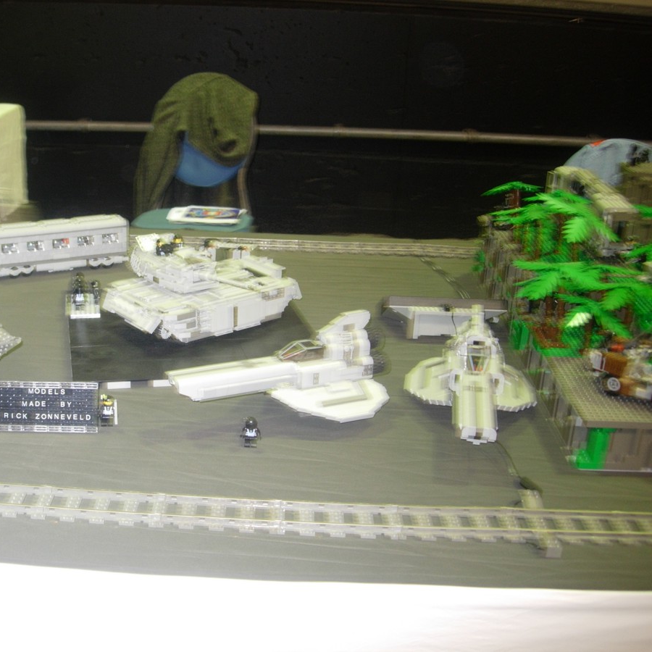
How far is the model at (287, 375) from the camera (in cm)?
127.2
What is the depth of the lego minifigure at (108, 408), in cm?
122.9
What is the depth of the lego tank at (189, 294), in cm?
155.5
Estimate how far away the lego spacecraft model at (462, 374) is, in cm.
124.1
